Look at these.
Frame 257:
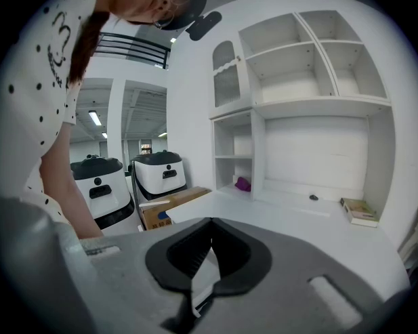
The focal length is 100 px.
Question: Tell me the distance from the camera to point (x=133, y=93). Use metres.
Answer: 1.660 metres

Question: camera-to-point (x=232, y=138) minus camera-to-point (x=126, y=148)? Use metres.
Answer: -4.448 metres

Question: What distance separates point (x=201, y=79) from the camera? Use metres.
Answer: 0.944 metres

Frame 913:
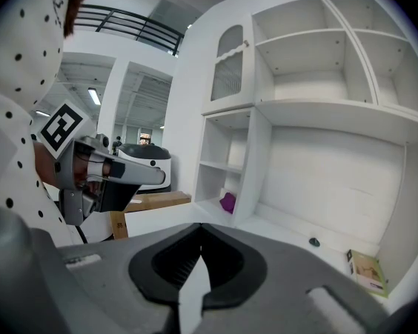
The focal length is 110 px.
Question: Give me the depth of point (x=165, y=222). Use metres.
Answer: 0.416 metres

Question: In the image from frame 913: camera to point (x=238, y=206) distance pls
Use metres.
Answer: 0.411 metres

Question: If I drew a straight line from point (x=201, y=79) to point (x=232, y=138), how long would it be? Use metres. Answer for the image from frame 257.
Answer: 0.818 metres

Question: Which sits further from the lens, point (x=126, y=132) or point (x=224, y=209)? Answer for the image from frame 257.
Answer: point (x=126, y=132)

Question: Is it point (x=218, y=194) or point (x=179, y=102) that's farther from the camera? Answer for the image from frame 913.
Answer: point (x=179, y=102)

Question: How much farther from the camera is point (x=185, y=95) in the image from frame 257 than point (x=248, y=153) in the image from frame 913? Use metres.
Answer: 0.811 metres

